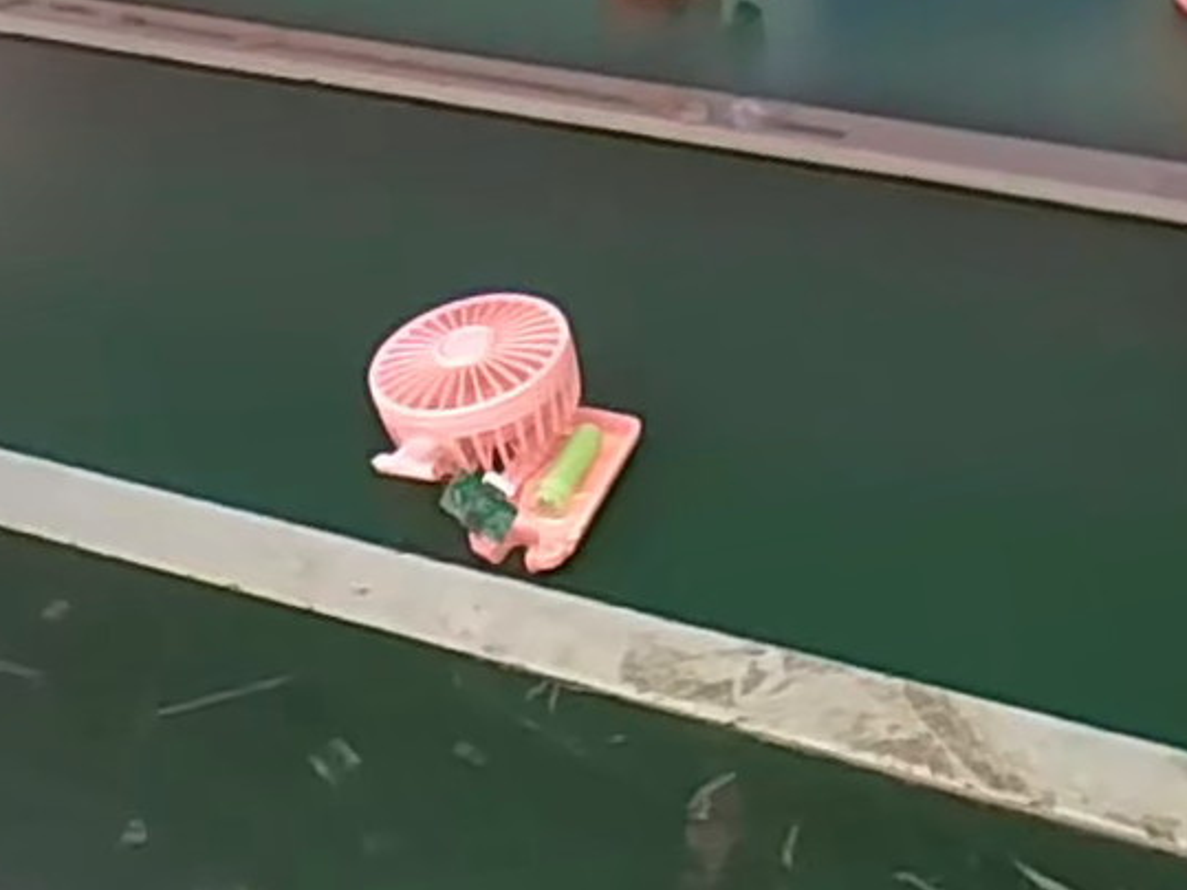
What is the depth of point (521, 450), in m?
0.609
